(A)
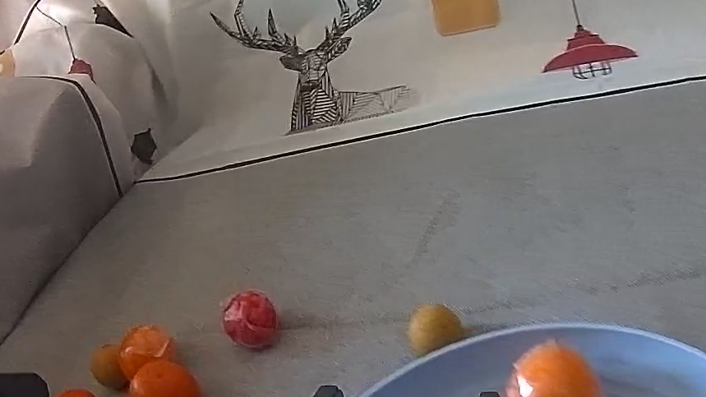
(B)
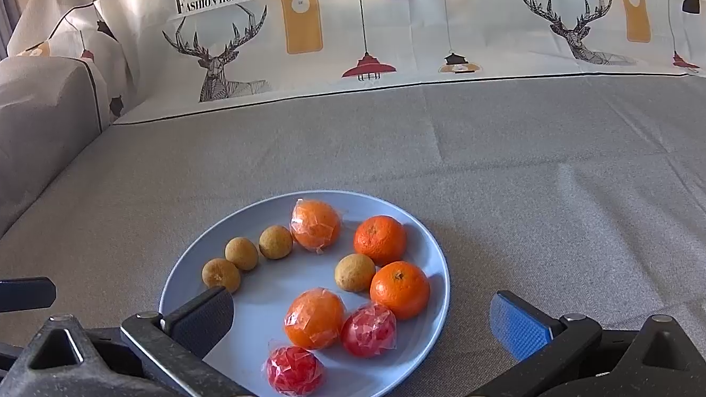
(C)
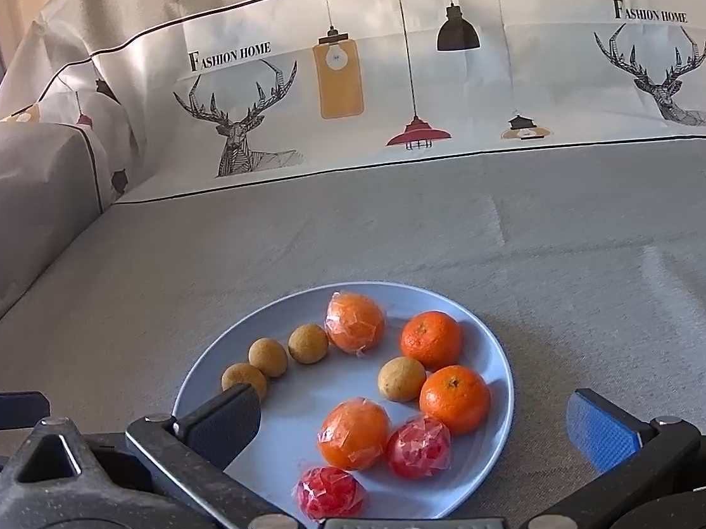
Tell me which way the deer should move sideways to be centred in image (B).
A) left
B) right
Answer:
B)
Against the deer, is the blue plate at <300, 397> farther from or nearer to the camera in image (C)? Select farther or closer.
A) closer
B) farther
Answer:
A)
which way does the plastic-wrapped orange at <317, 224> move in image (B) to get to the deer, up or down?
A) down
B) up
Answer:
B)
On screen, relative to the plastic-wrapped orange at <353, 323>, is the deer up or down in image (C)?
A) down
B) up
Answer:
B)
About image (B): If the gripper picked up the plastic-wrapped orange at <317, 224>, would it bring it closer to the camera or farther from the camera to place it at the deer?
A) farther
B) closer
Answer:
A)
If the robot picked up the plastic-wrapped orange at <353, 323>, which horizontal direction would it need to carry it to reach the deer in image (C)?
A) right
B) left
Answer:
B)
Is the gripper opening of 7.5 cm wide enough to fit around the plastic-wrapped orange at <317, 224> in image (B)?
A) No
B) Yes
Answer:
B)
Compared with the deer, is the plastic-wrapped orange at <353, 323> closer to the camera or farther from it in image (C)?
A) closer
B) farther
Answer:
A)
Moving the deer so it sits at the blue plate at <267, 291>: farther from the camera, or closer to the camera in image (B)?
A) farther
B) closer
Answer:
B)
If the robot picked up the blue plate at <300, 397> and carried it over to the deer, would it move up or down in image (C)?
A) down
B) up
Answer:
B)
